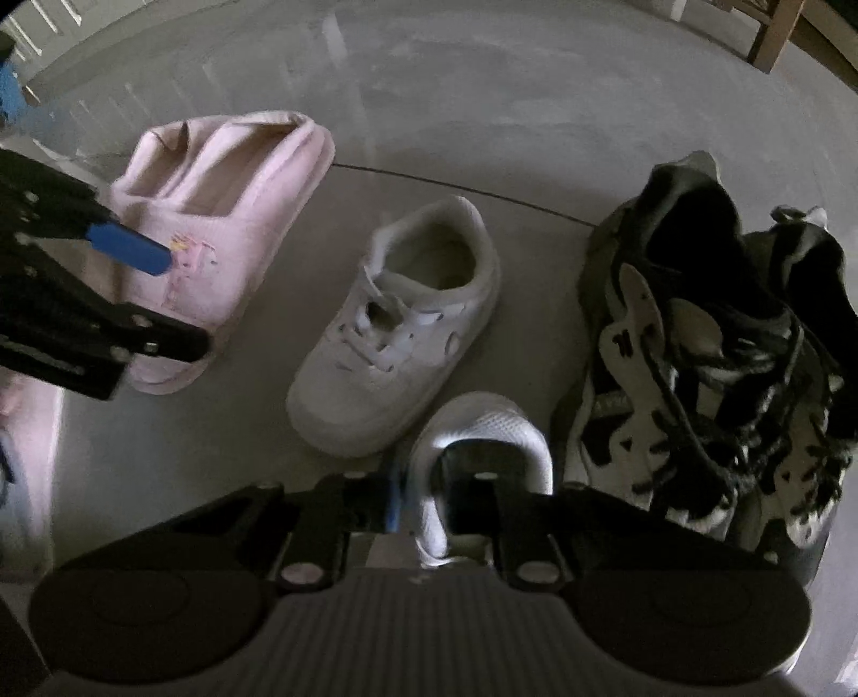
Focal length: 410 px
If the arm must stay on the far side of the sneaker at pixel 421,298 from the pink slipper at pixel 213,243, which side of the sneaker at pixel 421,298 should it be on, right or left?
=> right
Which way should the pink slipper at pixel 213,243 slide to get farther from the centre of the photo, left or right?
=> left
